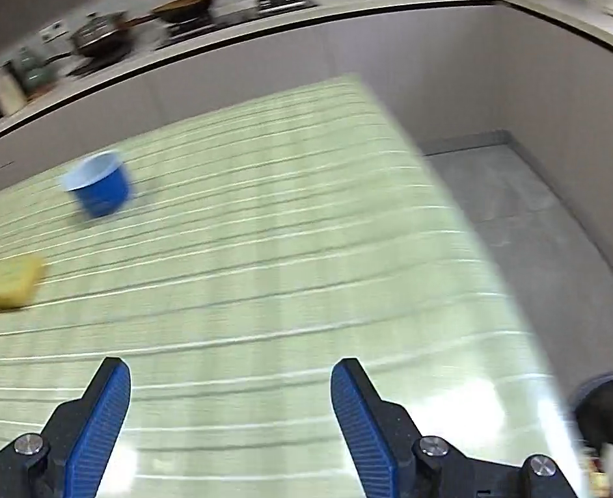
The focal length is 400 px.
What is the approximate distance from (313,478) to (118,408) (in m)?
0.140

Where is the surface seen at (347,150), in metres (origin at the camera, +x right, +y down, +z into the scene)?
(0.047, -0.108, 0.431)

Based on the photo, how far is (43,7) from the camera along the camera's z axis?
156.0cm

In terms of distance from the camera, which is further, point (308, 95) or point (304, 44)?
point (304, 44)

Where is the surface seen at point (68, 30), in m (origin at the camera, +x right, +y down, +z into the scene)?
(-1.263, -1.265, 1.696)

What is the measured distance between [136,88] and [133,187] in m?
1.314

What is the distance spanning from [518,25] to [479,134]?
2.088 ft

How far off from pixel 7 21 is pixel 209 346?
2.474 m

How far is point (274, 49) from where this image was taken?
4.905 ft

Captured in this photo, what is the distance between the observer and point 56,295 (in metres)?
0.343

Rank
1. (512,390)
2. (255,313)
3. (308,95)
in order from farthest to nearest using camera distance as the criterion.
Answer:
(308,95) > (255,313) > (512,390)

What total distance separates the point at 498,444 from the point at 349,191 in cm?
25.8

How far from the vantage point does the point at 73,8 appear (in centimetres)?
161.6

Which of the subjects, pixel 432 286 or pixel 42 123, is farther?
pixel 42 123

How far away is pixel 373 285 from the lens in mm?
288

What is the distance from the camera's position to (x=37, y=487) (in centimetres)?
5.4

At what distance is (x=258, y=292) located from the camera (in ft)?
0.992

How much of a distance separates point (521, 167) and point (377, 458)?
6.720ft

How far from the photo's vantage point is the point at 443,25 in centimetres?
148.7

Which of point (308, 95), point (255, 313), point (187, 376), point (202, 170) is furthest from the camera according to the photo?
point (308, 95)

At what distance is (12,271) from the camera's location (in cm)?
35.4

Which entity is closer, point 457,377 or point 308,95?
point 457,377

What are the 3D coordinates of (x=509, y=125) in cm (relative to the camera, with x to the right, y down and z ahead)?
(106.9, -62.7, 180.3)
